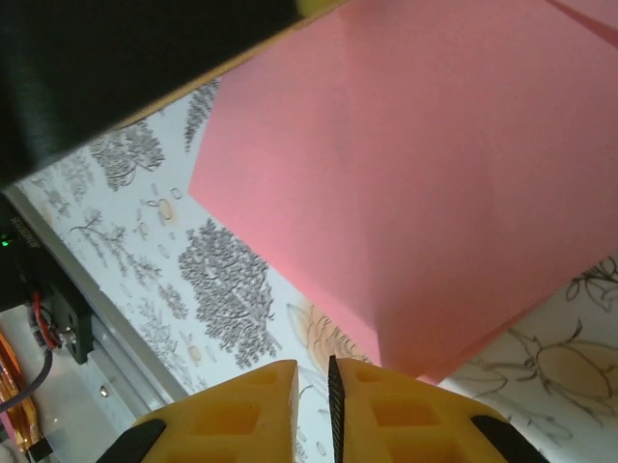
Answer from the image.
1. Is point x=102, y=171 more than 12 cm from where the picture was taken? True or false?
True.
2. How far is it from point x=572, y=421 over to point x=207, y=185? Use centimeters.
12.1 cm.
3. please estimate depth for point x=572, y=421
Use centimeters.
7.9 cm.
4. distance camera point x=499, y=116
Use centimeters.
7.0 cm.
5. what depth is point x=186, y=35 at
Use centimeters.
4.3 cm.
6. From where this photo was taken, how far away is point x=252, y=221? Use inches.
4.9 in.
